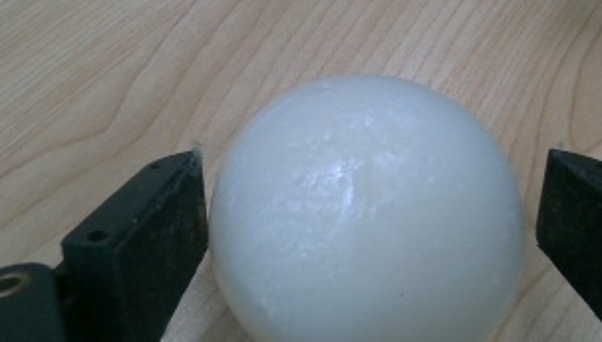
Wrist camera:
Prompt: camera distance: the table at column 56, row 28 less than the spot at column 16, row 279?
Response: No

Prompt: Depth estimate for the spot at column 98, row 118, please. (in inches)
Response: Roughly 5.3 in.

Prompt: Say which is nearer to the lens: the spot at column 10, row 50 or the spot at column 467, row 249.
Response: The spot at column 467, row 249, it seems.

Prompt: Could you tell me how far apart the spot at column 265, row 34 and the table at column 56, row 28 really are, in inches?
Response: Estimated: 2.8 in.

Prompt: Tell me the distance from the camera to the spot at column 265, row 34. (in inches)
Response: It's roughly 5.6 in from the lens.

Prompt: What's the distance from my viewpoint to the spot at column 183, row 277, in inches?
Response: 3.4 in or so.

